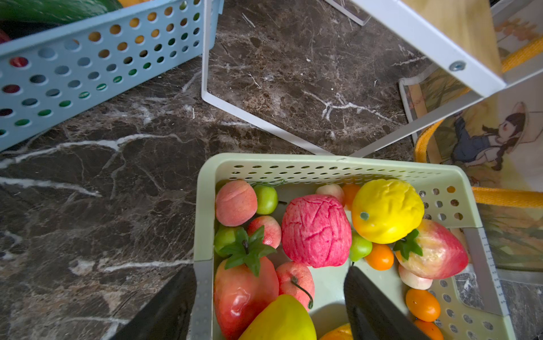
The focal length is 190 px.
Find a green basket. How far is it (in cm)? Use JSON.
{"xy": [297, 172], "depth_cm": 18.4}
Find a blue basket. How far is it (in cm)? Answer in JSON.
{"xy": [87, 59], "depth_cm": 14.5}
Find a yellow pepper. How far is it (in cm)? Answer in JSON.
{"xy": [387, 203], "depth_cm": 16.0}
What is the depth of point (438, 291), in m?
0.234
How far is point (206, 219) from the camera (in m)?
0.121
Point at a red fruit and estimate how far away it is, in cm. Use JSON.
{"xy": [244, 293], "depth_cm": 14.6}
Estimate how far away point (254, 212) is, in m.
0.175
